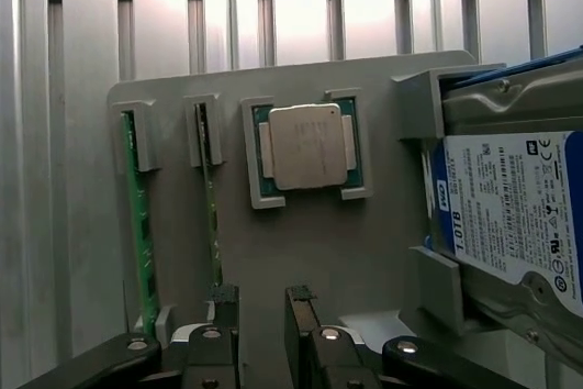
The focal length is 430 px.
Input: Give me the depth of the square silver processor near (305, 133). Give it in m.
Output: 0.225 metres
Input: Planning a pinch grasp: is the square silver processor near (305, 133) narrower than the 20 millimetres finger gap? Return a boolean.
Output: false
